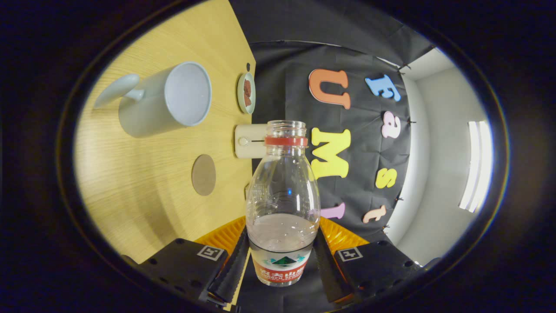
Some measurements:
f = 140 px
> I want to know how far the point at x=369, y=113 is from the camera. (in inches) Round it.
32
> Point to the round brown coaster.
x=203, y=174
